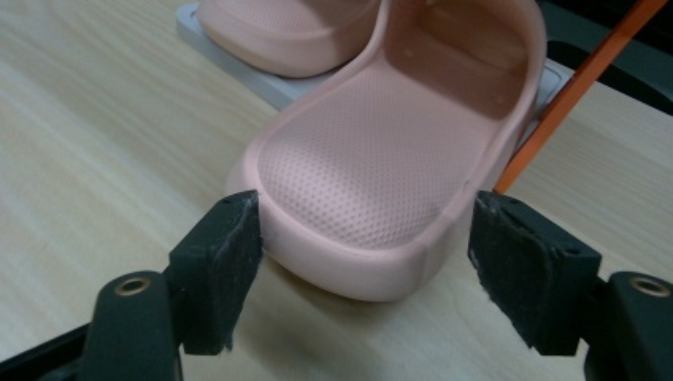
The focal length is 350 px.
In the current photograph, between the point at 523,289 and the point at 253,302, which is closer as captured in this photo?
the point at 523,289

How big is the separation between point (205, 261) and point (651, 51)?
75.67 inches

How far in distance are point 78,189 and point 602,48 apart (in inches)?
9.44

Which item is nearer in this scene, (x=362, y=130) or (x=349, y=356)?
(x=349, y=356)

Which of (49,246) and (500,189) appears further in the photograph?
(500,189)

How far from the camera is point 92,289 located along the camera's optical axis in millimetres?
116

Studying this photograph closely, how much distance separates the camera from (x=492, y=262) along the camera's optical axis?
0.285 feet

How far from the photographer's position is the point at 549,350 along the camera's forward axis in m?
0.070

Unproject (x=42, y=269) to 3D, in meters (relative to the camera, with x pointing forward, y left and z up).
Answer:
(0.116, 0.100, -0.027)

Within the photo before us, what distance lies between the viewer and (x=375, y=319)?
131 mm

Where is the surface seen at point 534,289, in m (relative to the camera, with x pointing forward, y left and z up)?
(0.071, -0.041, -0.021)

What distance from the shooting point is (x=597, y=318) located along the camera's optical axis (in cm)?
6.3

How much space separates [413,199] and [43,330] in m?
0.127

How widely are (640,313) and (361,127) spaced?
117mm

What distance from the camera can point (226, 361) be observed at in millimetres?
111

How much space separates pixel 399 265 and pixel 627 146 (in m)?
0.275

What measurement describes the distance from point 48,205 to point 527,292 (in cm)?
16.4

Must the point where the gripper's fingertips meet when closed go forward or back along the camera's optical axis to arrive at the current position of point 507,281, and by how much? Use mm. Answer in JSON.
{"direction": "back", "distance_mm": 31}

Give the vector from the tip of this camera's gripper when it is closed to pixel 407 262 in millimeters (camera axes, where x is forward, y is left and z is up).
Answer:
(5, -15, -18)

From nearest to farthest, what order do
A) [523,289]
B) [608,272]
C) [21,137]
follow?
[523,289] → [21,137] → [608,272]

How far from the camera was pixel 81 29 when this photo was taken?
21.5cm

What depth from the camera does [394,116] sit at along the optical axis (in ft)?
0.544

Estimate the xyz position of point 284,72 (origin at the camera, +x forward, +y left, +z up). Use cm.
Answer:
(20.0, 3.0, 6.8)

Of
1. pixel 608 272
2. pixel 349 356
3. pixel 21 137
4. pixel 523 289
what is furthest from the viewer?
pixel 608 272

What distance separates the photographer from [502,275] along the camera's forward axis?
0.083m

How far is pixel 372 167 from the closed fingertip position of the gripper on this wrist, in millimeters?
32

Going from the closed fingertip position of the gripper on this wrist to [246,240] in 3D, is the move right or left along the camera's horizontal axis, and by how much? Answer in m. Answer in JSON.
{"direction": "left", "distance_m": 0.031}
